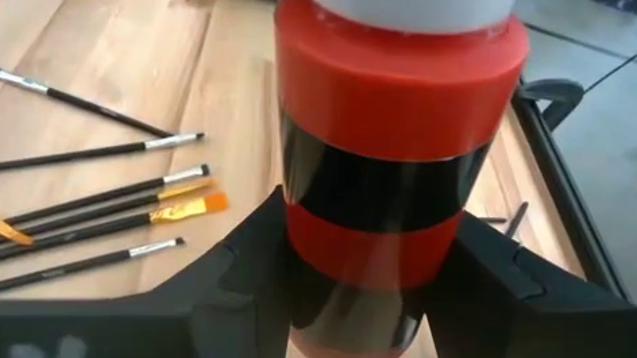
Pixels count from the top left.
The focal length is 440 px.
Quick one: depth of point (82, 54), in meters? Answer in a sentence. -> In camera coordinates, point (82, 54) has a depth of 0.381m.
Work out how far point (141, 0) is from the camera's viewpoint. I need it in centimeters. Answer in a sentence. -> Measured from the camera, point (141, 0) is 45.0cm away.
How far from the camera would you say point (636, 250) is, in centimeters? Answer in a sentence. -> In camera coordinates, point (636, 250) has a depth of 177.9cm.
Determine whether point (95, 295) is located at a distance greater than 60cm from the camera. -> No.
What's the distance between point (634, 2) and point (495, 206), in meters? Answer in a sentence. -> As the crow flies, point (634, 2) to point (495, 206) is 4.215m.
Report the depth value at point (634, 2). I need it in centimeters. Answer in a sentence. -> From the viewpoint of this photo, point (634, 2) is 350.9cm away.
